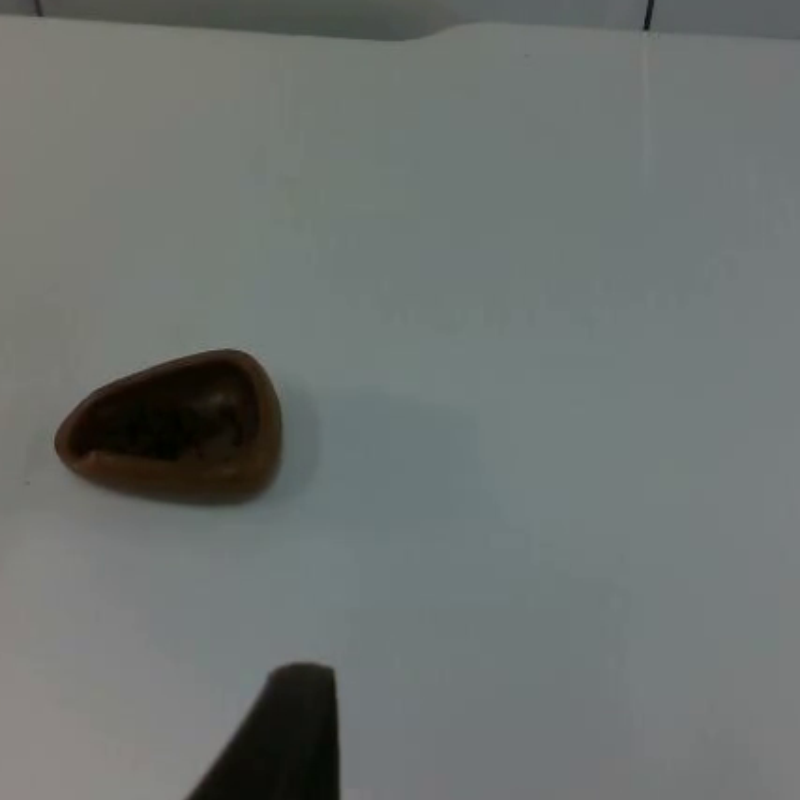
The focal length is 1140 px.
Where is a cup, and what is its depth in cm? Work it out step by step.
Location: (175, 429)
Opposite edges: (60, 427), (281, 427)
Span in pixels = 281 − 60 = 221 px
True span ≈ 9.3 cm
Depth = focal length × true span / span in pixels = 1140 × 9.3 / 221 = 48.0 cm
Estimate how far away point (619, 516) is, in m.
0.480
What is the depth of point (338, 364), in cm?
53.8
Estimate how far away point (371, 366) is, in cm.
53.8
